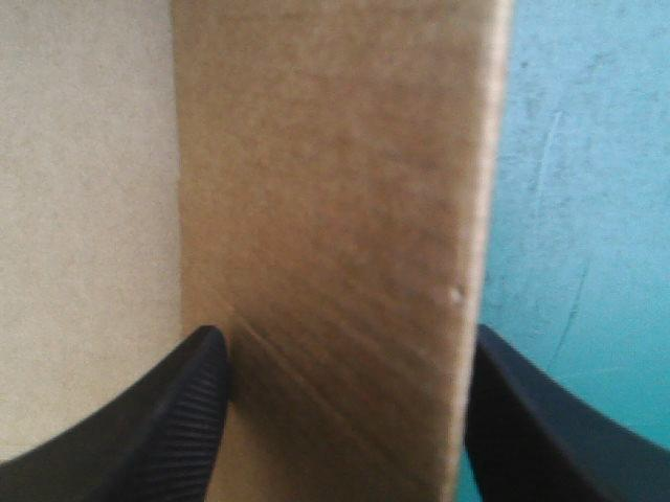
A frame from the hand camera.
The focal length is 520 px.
Checking: how far is the surface at (22, 130) from my camera right now, in inches? Just the number.
7
When you look at this picture and think about how far things are from the camera, which would you say is nearer, the surface at (462, 343) or the surface at (510, 174)?
surface at (462, 343)
I want to know how far the surface at (116, 356) is from the camera. (Unit: inches) Just the number.
7
Of the surface at (59, 375) and the surface at (626, 465), is the latter farther from the camera?
No.
